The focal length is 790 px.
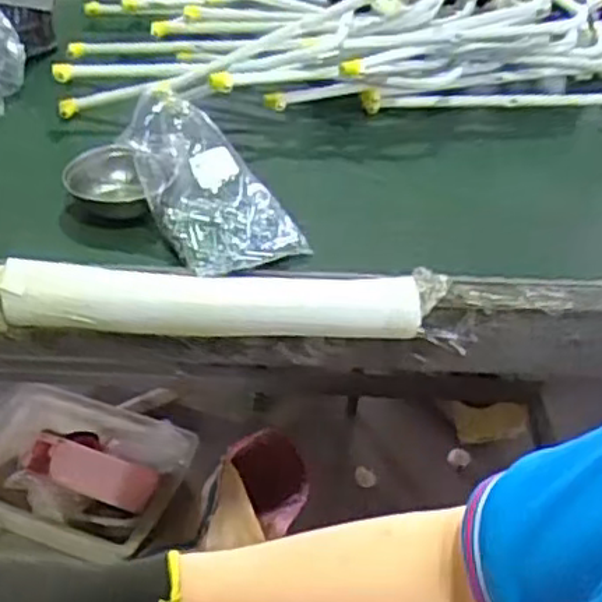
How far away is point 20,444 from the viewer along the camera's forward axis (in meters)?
1.613

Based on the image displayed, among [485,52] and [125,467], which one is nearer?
[485,52]

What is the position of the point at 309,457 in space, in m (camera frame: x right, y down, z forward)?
(0.018, 0.404, 1.996)

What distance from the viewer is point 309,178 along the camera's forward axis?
49.41 inches

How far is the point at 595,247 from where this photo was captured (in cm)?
129.8

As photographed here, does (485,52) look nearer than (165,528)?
Yes

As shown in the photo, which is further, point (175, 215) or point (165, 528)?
point (165, 528)

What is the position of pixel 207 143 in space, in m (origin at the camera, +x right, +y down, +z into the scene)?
(-0.127, -0.202, 1.066)

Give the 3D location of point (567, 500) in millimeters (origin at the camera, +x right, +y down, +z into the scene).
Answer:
(105, 81, 319)

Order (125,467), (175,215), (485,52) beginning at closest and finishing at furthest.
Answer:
1. (175,215)
2. (485,52)
3. (125,467)

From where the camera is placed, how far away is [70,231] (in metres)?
1.033

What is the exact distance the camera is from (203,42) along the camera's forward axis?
1406 millimetres

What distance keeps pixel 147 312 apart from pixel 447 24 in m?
0.795

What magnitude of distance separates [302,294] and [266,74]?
19.15 inches

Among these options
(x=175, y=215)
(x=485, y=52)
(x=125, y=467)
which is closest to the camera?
(x=175, y=215)

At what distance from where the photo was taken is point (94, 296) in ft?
3.009

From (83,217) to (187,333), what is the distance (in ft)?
0.802

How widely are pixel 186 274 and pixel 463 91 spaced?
76.2cm

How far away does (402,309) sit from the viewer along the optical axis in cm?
96.2

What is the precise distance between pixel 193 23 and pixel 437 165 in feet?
1.607

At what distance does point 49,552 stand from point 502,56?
4.382ft

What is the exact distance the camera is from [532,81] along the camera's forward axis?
1520mm

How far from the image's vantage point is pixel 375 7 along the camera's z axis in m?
1.397
